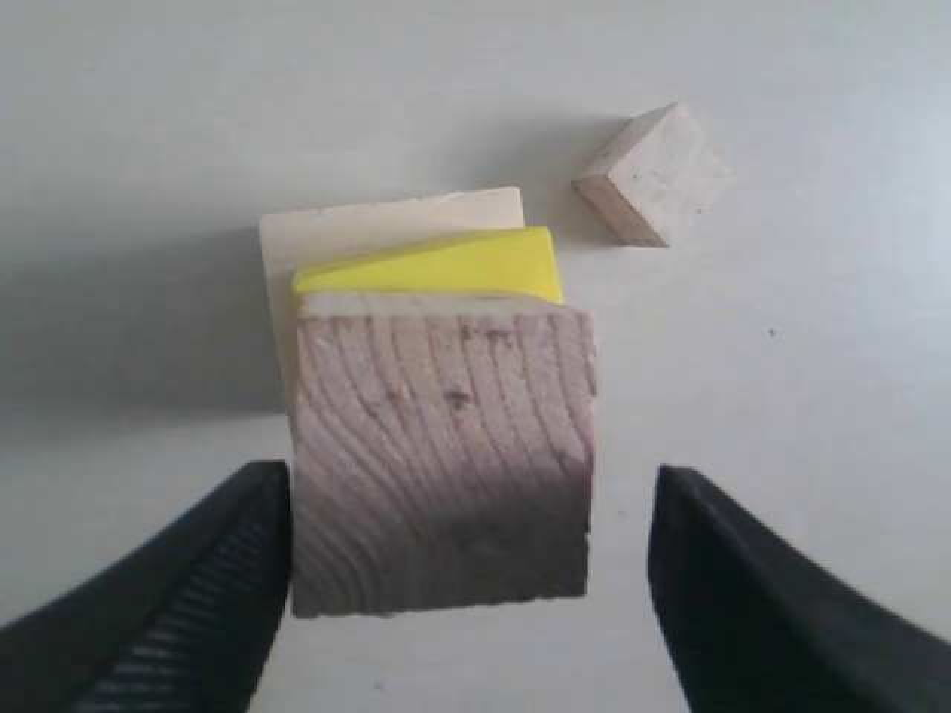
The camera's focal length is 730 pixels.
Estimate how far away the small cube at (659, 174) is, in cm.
28.1
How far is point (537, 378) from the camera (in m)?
0.107
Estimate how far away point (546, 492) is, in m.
0.113
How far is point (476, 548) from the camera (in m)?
0.112
